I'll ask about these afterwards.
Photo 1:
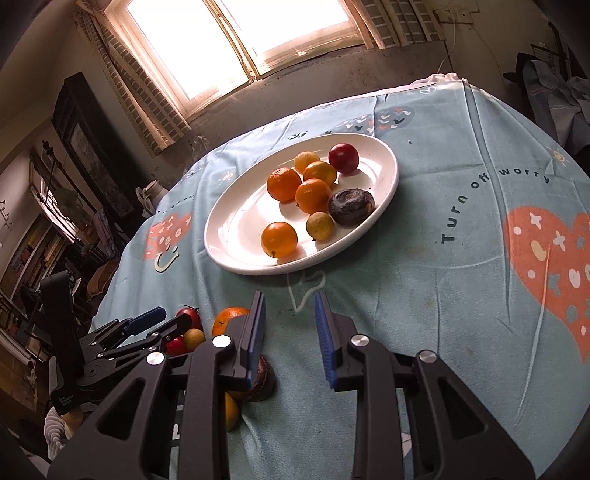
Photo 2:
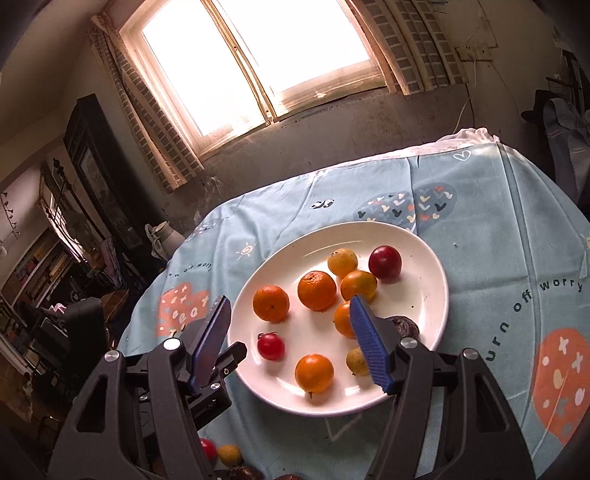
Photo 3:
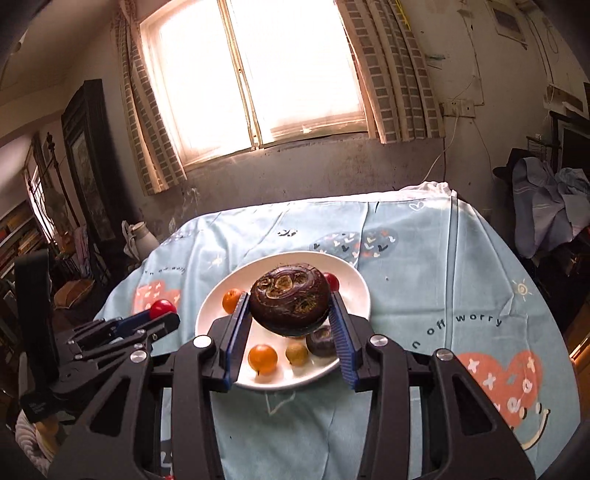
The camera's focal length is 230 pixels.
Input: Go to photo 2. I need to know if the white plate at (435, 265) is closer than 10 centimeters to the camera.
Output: Nope.
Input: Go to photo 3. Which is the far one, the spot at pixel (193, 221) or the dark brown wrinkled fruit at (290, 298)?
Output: spot at pixel (193, 221)
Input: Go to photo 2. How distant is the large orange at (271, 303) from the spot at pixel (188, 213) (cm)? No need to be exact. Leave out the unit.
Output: 137
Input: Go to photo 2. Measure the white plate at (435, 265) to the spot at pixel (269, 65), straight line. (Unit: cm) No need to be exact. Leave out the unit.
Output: 102
